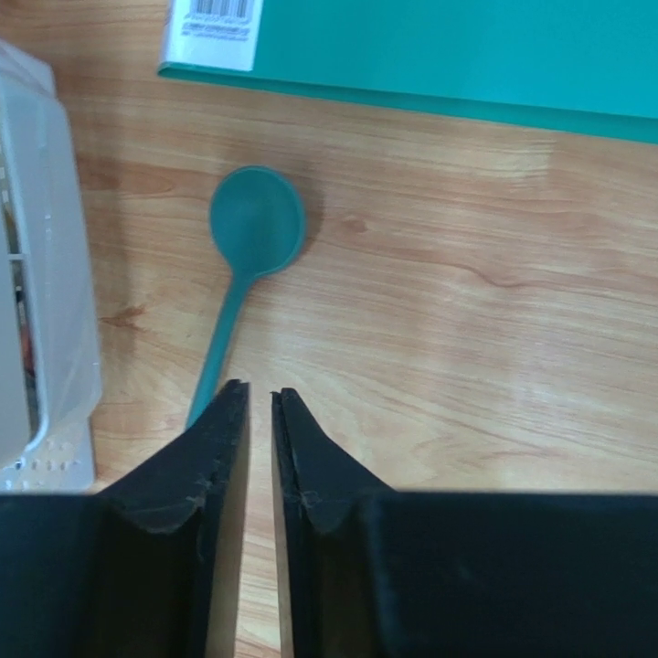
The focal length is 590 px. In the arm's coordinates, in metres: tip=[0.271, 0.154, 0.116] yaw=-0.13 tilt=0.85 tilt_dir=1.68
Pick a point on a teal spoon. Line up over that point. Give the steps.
Teal spoon: pixel (255, 211)
Where the gripper would land: (327, 353)
Offset right in the image ≈ -0.027 m
Offset up in the image ≈ 0.058 m
Image right, in the arm's axes = (cos(yaw), sin(yaw)) = (cos(-0.13), sin(-0.13)) = (0.992, -0.130)
Image up, in the arm's axes = (-sin(yaw), cos(yaw)) = (0.130, 0.992)
Move = offset right × image right + offset up × image up = -0.027 × (0.992, -0.130) + 0.058 × (0.130, 0.992) = (-0.019, 0.061) m
Target = tip + move = (0.271, 0.154) + (-0.019, 0.061) = (0.252, 0.215) m
Length of the move = √((-0.019)² + 0.061²) = 0.064 m
Lined up before moving (within 0.02 m)? 0.064 ≥ 0.02, so no
